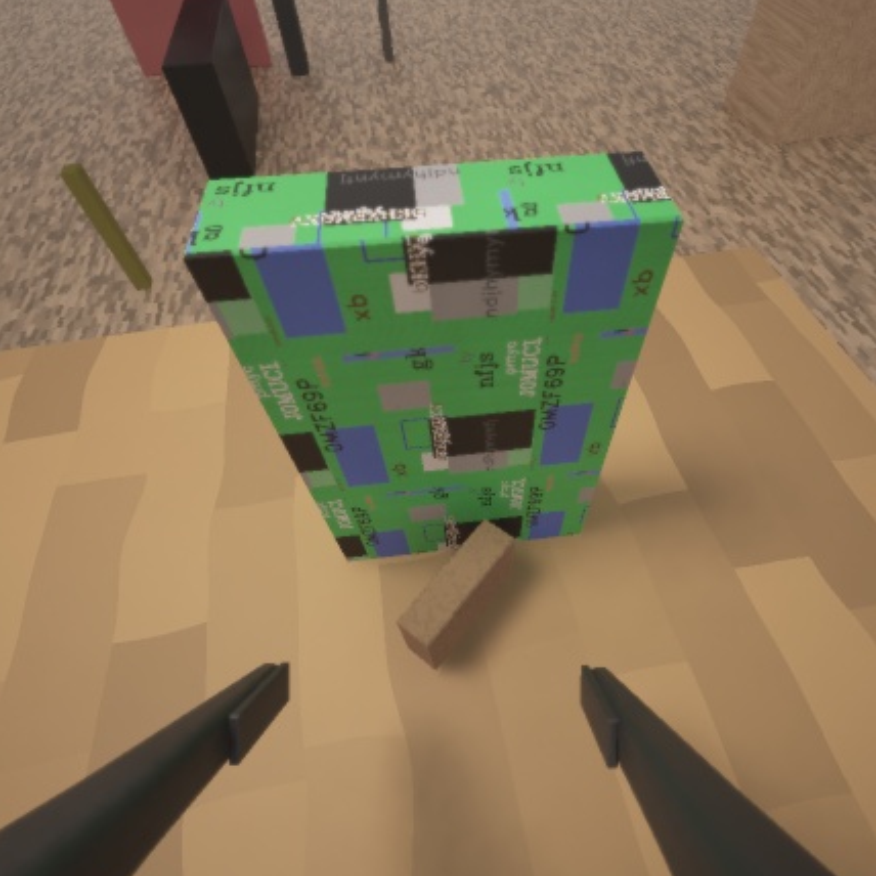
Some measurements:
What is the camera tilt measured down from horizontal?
around 52 deg
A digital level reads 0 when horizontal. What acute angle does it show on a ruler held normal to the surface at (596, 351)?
around 0 deg
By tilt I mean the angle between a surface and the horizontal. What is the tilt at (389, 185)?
around 0 deg
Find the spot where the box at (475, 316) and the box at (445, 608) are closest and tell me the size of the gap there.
around 0.5 centimetres
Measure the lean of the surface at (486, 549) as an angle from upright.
around 89 deg
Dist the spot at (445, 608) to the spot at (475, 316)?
around 10.7 centimetres
